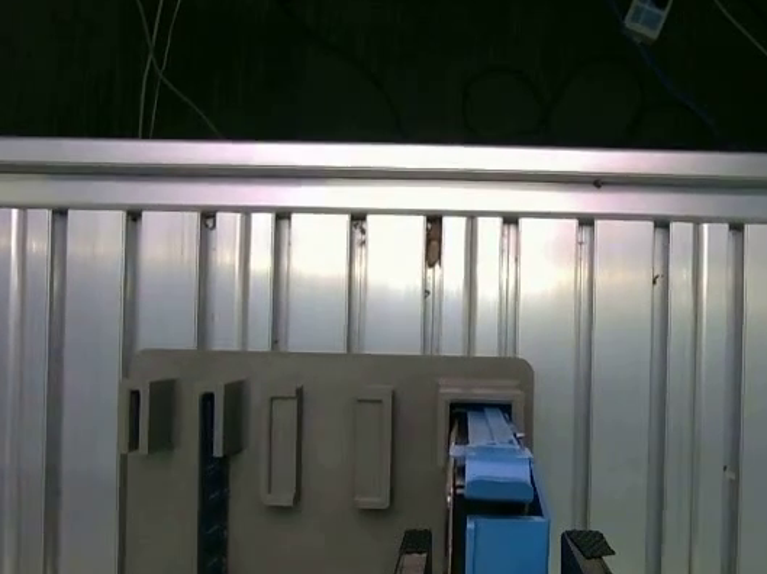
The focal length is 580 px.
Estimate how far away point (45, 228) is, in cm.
30.2
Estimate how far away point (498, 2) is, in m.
1.125
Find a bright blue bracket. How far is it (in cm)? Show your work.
Position in the image: (503, 545)
Endpoints: (466, 519), (547, 512)
Size in pixels = sqrt((547 - 466)**2 + (519 - 512)**2) = 81 px
Actual size ~ 2.1 cm
Distance from the camera = focal length * actual size / size in pixels = 580 * 2.1 / 81 = 15.0 cm
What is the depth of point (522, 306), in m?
0.302
